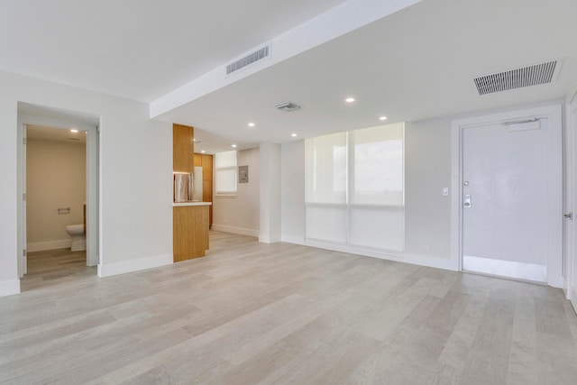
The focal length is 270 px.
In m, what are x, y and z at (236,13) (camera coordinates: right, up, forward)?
(-0.39, 1.35, 2.04)

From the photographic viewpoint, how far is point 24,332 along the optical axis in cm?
228

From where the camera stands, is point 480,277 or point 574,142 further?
point 480,277

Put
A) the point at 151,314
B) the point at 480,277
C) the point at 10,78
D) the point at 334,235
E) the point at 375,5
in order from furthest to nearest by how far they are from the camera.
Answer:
1. the point at 334,235
2. the point at 480,277
3. the point at 10,78
4. the point at 151,314
5. the point at 375,5

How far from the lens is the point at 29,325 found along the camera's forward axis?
7.83 ft

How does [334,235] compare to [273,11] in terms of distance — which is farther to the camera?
[334,235]

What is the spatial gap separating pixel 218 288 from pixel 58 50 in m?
2.99

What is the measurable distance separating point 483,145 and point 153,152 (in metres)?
5.03

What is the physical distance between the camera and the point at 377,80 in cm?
278

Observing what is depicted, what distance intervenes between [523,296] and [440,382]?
7.43 feet

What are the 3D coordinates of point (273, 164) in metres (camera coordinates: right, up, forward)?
(-0.36, 0.67, 6.43)

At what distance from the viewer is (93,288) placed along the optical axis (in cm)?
334

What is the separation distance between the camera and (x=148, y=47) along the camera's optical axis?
2.53m

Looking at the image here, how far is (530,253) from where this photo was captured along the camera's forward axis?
11.8 ft

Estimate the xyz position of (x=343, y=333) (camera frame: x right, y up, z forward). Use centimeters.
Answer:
(47, -119, 227)

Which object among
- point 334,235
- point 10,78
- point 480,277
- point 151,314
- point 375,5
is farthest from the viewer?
point 334,235

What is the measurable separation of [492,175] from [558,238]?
1055 mm

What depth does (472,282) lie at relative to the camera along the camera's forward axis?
3.57 m

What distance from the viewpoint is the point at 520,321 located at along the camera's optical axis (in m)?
2.49

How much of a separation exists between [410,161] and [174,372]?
429cm

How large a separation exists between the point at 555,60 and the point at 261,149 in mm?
5120

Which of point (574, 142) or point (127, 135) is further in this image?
point (127, 135)

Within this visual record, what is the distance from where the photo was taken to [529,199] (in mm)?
3594
